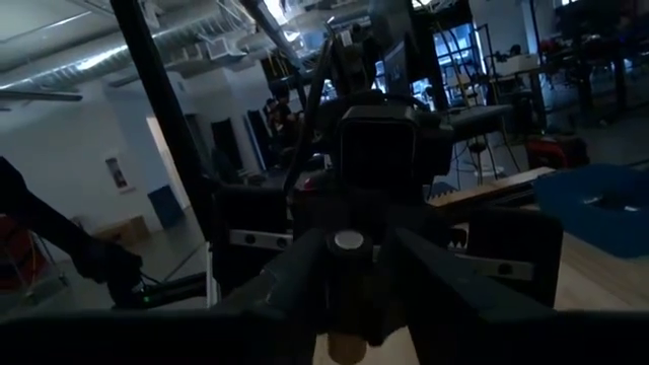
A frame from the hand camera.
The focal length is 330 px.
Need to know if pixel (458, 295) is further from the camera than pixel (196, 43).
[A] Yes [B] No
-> [B] No
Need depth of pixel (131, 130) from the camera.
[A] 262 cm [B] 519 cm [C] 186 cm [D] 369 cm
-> [B] 519 cm
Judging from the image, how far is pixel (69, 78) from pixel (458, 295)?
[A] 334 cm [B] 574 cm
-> [B] 574 cm
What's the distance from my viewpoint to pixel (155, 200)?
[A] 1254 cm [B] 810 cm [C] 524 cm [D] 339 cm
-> [C] 524 cm
